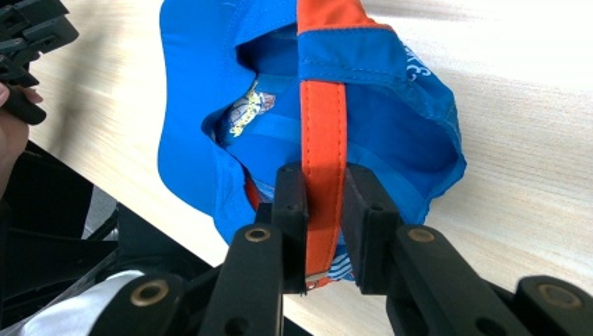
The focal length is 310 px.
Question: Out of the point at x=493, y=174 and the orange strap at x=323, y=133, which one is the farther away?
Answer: point at x=493, y=174

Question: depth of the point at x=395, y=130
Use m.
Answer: 0.117

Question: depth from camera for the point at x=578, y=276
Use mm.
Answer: 141

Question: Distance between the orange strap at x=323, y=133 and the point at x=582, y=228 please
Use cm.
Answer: 13.3

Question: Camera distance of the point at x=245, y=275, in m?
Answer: 0.058

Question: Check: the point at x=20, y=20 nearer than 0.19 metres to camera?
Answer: no

